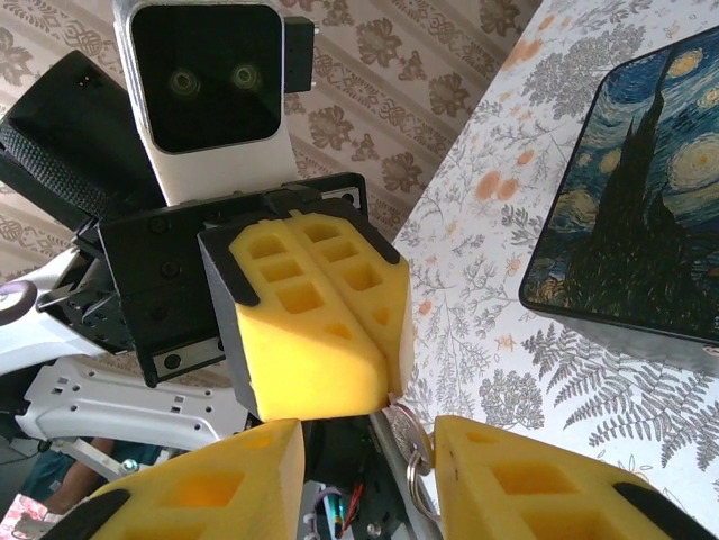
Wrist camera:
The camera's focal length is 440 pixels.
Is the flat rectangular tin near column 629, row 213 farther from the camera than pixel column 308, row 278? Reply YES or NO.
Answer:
YES
